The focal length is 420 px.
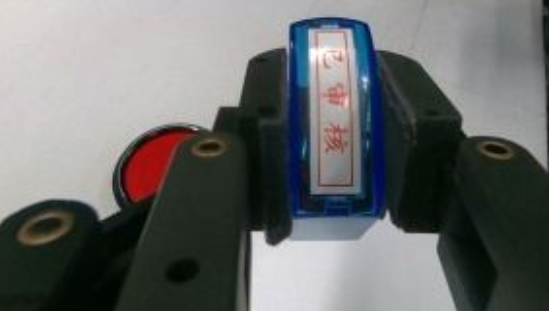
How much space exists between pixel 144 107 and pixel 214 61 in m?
0.063

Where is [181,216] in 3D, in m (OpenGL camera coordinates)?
(-0.014, -0.009, -0.064)

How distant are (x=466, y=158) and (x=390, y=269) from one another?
0.169 metres

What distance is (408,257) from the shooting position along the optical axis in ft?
0.767

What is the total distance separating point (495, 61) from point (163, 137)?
0.871ft

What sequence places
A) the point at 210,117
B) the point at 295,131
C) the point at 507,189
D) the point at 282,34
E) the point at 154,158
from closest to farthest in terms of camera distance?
the point at 507,189 < the point at 295,131 < the point at 154,158 < the point at 210,117 < the point at 282,34

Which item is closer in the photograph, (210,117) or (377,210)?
(377,210)

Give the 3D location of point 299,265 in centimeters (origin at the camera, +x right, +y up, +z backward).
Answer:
(1.4, -5.8, -23.0)

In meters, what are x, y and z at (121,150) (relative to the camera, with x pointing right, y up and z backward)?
(-0.094, 0.003, -0.266)

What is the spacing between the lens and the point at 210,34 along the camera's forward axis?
1.085 ft

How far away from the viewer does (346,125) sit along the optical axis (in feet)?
0.286

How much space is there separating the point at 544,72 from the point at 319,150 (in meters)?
0.323

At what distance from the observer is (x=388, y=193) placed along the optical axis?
0.094 metres

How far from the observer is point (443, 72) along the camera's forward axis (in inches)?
12.52

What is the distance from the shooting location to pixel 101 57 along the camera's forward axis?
12.27 inches

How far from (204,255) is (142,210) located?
2.8cm

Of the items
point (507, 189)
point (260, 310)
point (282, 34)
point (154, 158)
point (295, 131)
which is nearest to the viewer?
point (507, 189)

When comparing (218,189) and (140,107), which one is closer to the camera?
(218,189)

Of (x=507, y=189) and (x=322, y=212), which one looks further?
(x=322, y=212)

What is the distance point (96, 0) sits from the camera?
13.69 inches

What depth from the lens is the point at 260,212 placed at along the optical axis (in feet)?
0.299

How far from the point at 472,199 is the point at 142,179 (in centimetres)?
20.2

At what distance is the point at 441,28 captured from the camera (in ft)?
1.145
